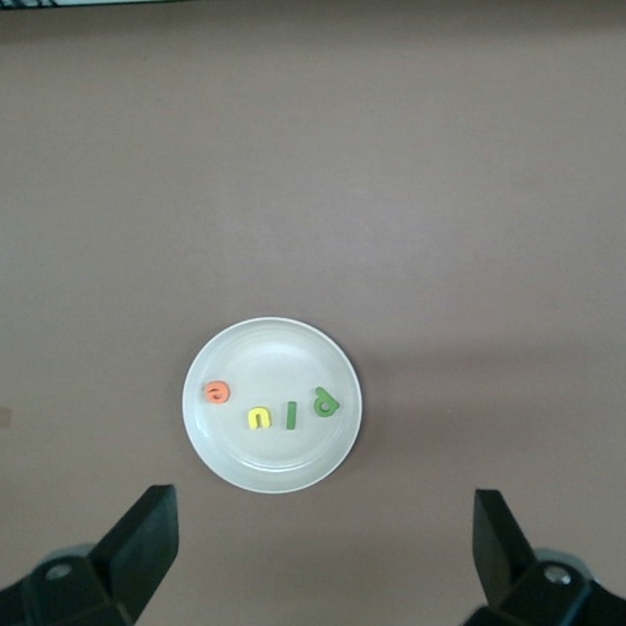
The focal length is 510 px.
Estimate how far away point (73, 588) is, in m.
0.10
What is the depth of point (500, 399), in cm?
57.7
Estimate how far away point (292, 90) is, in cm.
55.8
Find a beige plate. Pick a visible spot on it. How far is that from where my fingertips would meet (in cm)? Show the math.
Where the fingertips would meet: at (330, 498), depth ≈ 16.4 cm
Beige plate: at (273, 459), depth ≈ 57.9 cm
Ahead = object depth − fingertip depth = 57.9 − 16.4 = 41.5 cm
Right of the fingertips ≈ -9.3 cm
Down from the fingertips ≈ 10.6 cm
Straight-line distance = √(ahead² + right² + down²) = √(41.5² + (-9.3)² + 10.6²) = 43.8 cm
